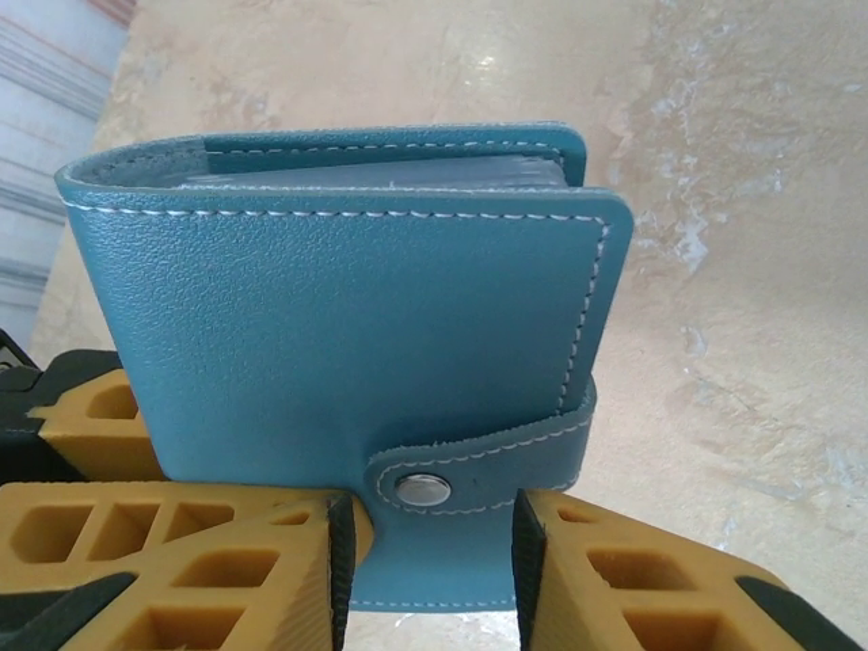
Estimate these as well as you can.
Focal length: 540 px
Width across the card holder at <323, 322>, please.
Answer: 7.2 cm
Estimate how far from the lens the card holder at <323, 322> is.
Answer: 7.6 cm
